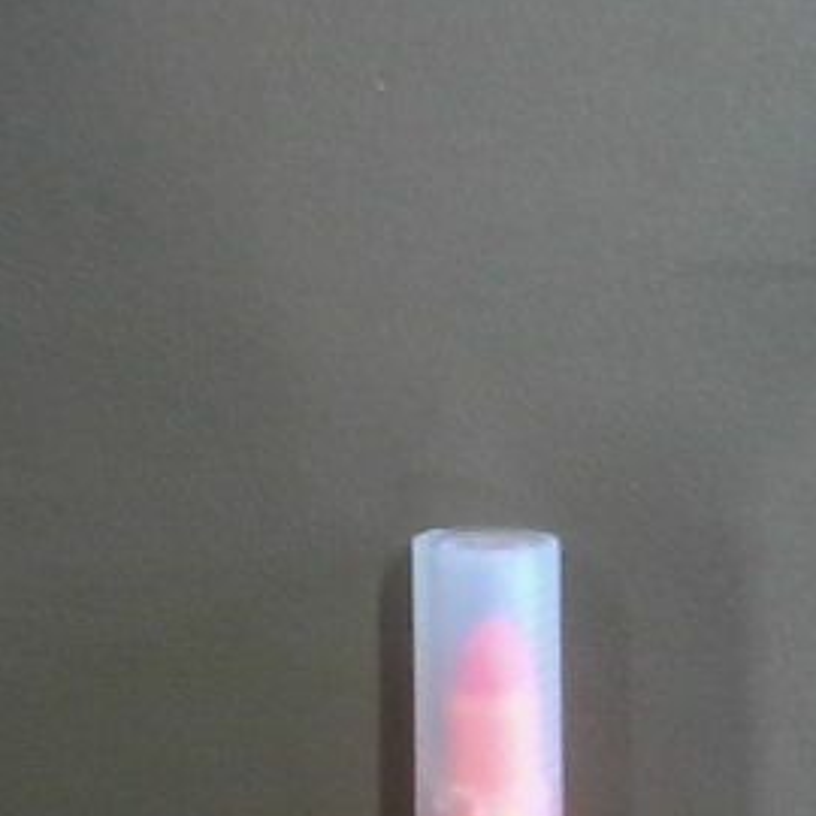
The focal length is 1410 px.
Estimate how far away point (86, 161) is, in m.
0.16
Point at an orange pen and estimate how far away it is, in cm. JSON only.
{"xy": [485, 581], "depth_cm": 14.8}
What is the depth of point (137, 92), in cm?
15.7
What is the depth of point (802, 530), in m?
0.15
